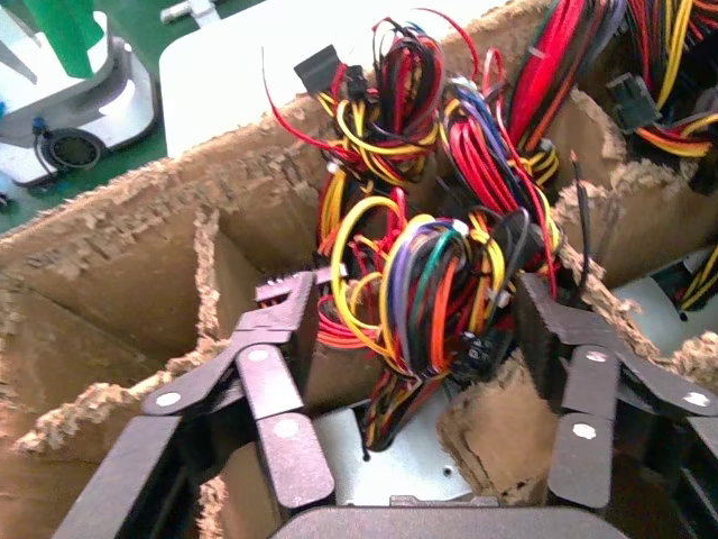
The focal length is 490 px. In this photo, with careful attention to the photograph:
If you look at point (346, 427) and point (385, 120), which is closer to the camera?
point (385, 120)

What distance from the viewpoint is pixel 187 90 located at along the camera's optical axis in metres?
0.765

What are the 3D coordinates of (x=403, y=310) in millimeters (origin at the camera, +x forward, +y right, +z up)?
(158, 15, -13)

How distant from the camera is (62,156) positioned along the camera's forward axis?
1767mm

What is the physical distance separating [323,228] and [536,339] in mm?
155

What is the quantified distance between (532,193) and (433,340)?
0.066 metres

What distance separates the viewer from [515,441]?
177mm

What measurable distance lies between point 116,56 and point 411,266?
1.901 meters

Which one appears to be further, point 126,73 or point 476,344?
point 126,73

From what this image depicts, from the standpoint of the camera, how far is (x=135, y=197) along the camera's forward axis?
9.51 inches

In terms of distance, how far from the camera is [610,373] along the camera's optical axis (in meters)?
0.101

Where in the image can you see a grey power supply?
[381, 455]

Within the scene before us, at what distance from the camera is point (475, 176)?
173 millimetres

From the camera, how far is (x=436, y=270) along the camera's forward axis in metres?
0.154

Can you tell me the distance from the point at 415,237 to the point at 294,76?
0.627 meters

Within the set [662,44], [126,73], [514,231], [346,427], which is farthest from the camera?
[126,73]

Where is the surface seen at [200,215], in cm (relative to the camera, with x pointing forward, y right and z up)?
(25.8, -8.2, 2.8)

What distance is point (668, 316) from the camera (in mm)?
250
